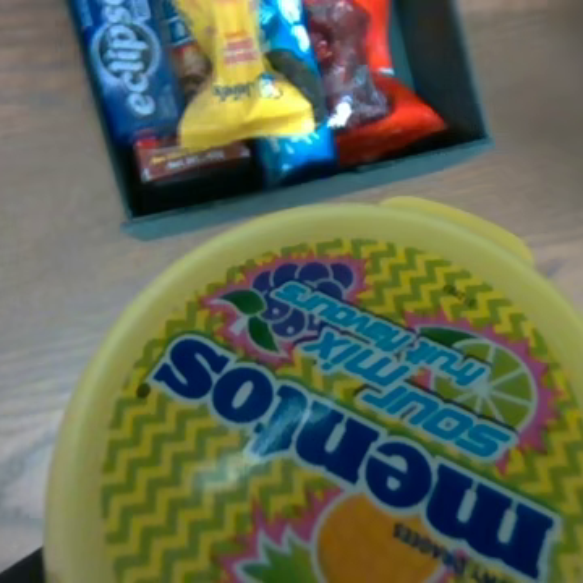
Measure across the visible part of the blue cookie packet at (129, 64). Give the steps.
Real span ≈ 3.4 cm
Opposite edges: (94, 76), (164, 53)
Apparent span = √((164 − 94)² + (76 − 53)²) = 74 px
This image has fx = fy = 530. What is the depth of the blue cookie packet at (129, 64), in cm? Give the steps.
Distance from the camera = focal length × real span / apparent span = 530 × 3.4 / 74 = 24.4 cm
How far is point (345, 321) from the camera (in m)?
0.065
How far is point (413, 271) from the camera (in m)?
0.069
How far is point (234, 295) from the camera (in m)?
0.068
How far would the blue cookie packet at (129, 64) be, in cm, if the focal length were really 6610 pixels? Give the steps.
Distance from the camera = focal length × real span / apparent span = 6610 × 3.4 / 74 = 303.7 cm
